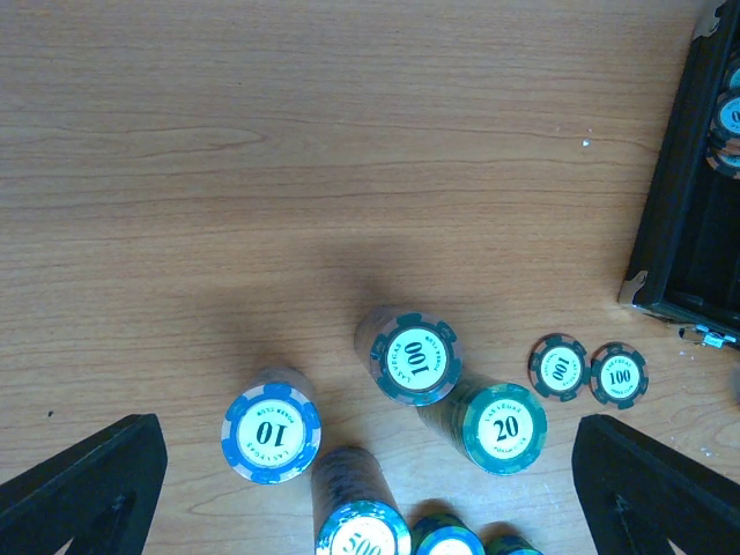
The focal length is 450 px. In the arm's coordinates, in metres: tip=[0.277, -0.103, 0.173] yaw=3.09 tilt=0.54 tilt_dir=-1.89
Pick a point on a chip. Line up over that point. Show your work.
Chip: at (271, 430)
Spot straight below the gripper: (325, 365)
Error right in the picture ≈ -0.025 m
Error up in the picture ≈ -0.019 m
Picture right, in the arm's axes = (cos(yaw), sin(yaw)) = (cos(3.09), sin(3.09)) = (-0.999, 0.052)
Picture up, in the arm's axes = (-sin(yaw), cos(yaw)) = (-0.052, -0.999)
Move = error right · picture right + error up · picture up = -0.025 · (-0.999, 0.052) + (-0.019) · (-0.052, -0.999) = (0.026, 0.018) m
Goal = tip + move = (0.277, -0.103) + (0.026, 0.018) = (0.303, -0.085) m
Length of the move = √(0.026² + 0.018²) = 0.032 m
Lined up before the move (within 0.02 m)? 0.032 ≥ 0.02, so no
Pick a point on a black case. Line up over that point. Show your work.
Black case: at (682, 280)
Spot straight below the gripper: (325, 365)
Error right in the picture ≈ 0.221 m
Error up in the picture ≈ 0.048 m
Picture right, in the arm's axes = (cos(yaw), sin(yaw)) = (cos(3.09), sin(3.09)) = (-0.999, 0.052)
Picture up, in the arm's axes = (-sin(yaw), cos(yaw)) = (-0.052, -0.999)
Move = error right · picture right + error up · picture up = 0.221 · (-0.999, 0.052) + 0.048 · (-0.052, -0.999) = (-0.223, -0.036) m
Goal = tip + move = (0.277, -0.103) + (-0.223, -0.036) = (0.054, -0.139) m
Length of the move = √((-0.223)² + (-0.036)²) = 0.226 m
Lined up before the move (within 0.02 m)? 0.226 ≥ 0.02, so no
